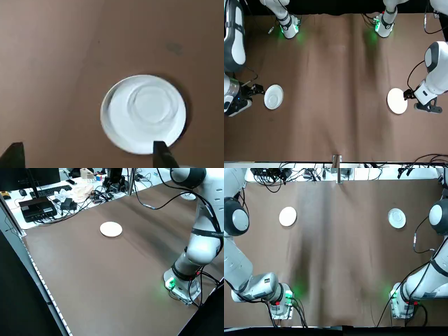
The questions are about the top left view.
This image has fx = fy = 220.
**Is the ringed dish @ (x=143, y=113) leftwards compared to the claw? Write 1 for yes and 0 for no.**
0

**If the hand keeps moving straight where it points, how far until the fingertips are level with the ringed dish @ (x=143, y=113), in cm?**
33.0

